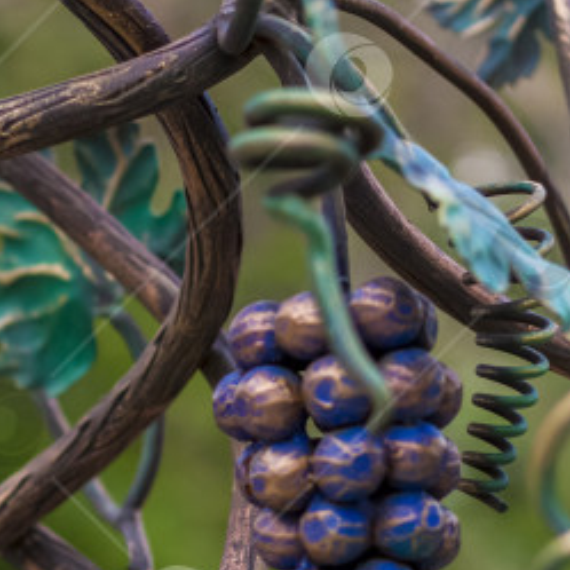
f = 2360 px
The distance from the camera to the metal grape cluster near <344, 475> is 94.4 centimeters.
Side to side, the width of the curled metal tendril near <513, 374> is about 2.9 centimeters.
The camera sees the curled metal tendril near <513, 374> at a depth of 99.8 centimeters.
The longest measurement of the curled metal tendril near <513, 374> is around 13.9 centimeters.
